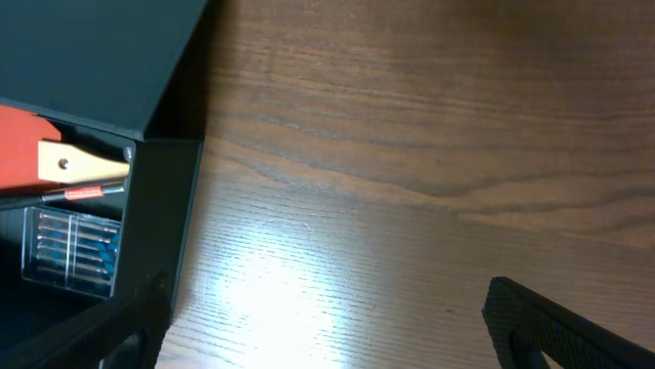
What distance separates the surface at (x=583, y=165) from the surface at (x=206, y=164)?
Around 30.0 cm, point to point.

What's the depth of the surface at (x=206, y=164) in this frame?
About 28.6 cm.

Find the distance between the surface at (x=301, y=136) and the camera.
The surface at (x=301, y=136) sits about 27.2 cm away.

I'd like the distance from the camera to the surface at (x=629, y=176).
That's 24.4 cm.

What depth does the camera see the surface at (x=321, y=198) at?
Roughly 27.7 cm.

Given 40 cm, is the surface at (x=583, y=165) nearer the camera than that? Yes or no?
Yes

